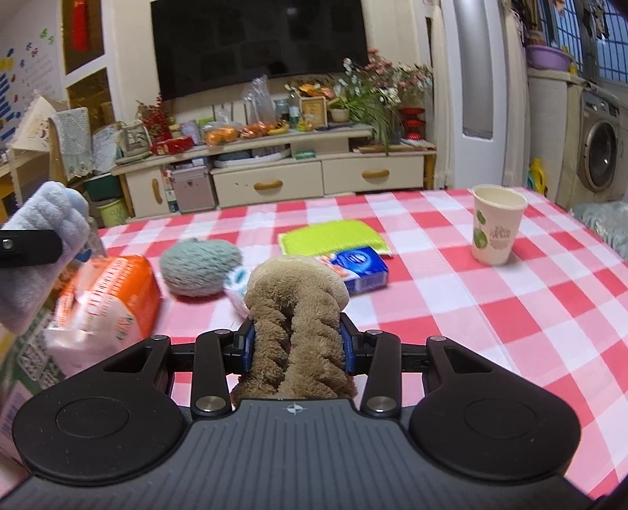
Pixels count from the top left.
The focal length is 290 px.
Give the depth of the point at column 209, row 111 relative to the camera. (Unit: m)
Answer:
1.390 m.
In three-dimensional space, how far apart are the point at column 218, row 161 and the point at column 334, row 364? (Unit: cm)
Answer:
It comes to 135.0 cm.
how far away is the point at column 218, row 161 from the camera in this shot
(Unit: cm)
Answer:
130.9 cm from the camera.
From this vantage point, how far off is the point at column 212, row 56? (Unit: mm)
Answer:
The camera is 1207 mm from the point at column 212, row 56.
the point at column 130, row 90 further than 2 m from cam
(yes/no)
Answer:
no
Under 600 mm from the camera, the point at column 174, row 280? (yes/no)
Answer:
yes
